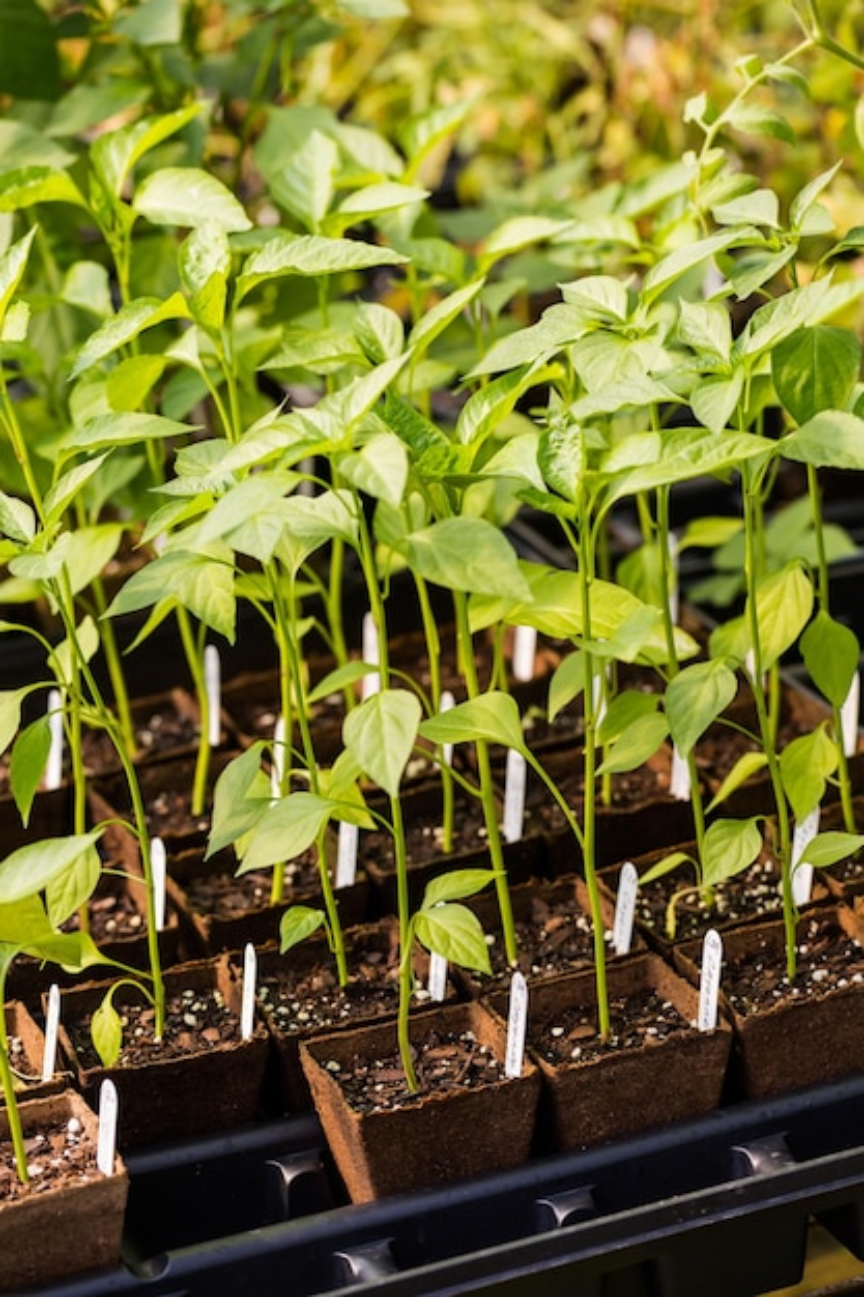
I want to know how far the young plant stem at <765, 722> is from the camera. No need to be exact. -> 1.2 m
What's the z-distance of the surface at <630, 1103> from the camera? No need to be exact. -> 1.2 m
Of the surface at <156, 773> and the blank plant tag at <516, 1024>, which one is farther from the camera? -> The surface at <156, 773>
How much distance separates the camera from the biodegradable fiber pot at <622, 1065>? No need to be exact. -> 1.2 m
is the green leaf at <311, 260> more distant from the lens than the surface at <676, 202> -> Nope
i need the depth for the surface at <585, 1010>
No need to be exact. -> 1.3 m
